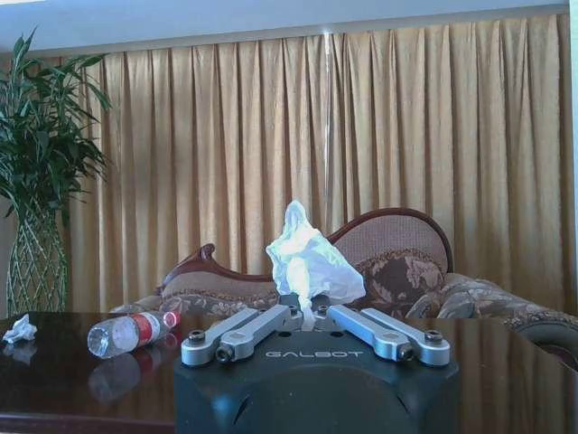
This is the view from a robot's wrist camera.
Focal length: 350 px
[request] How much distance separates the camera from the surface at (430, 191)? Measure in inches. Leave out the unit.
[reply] 98.5
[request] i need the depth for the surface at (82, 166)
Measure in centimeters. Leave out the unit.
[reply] 230.4
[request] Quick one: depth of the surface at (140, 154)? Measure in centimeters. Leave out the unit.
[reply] 271.9
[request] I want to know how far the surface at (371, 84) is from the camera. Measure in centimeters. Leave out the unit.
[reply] 253.8
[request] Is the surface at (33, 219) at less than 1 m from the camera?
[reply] No.
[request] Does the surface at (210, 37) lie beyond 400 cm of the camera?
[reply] No.
